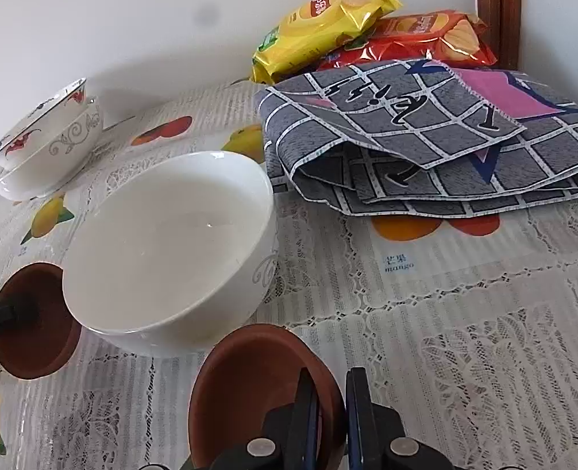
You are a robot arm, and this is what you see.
The range from the camera to the spot at (276, 462) is 0.066 m.
Of the spot at (325, 348) and the spot at (507, 461), nearest the camera position is the spot at (507, 461).
Comparing the spot at (265, 396) and the spot at (117, 454), the smaller distance from the camera belongs to the spot at (265, 396).
The range from the camera to the spot at (322, 335) is 0.174 m.
The spot at (489, 210) is at a depth of 0.197 m.
The actual distance between the spot at (322, 335) and the spot at (276, 462) is close to 0.110 m.
